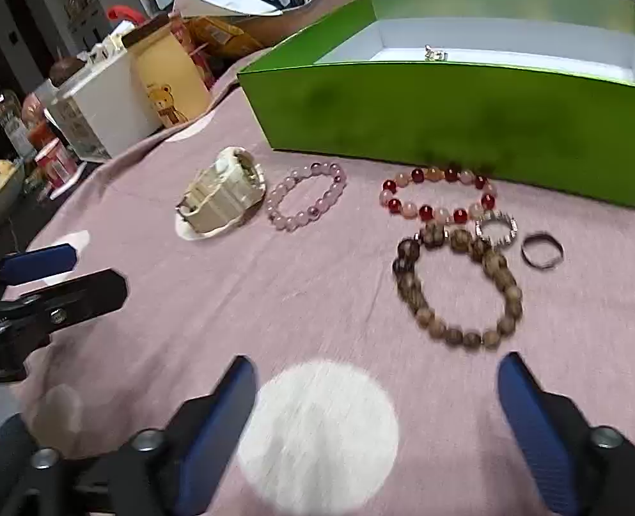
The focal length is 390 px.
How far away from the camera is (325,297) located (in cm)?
19.8

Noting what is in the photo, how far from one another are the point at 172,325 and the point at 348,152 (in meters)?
0.162

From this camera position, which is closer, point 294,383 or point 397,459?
point 397,459

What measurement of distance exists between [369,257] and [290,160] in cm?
12.8

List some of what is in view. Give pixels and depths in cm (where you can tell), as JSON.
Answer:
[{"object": "brown bead bracelet", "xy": [461, 289]}, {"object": "red bead bracelet", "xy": [439, 194]}, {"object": "green box", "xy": [448, 123], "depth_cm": 19.8}, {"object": "silver ring", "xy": [497, 229]}, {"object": "dark ring", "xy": [542, 251]}]

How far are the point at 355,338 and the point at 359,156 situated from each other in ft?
0.450

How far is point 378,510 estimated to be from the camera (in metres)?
0.123

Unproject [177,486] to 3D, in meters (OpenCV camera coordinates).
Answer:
(-0.030, 0.046, 0.067)

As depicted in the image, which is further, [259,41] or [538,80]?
[259,41]

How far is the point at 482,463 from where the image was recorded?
0.394ft

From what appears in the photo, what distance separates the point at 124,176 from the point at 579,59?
1.598 ft

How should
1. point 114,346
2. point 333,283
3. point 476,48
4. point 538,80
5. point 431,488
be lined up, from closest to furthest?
point 431,488
point 538,80
point 333,283
point 114,346
point 476,48

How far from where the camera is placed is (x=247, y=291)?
0.220 meters

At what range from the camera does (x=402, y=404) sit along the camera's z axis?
14.8 cm

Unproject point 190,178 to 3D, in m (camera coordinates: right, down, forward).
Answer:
(-0.116, -0.070, 0.338)

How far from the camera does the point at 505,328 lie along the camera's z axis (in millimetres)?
147

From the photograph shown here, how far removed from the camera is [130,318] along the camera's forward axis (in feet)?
0.794

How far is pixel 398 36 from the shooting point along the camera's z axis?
0.371 metres
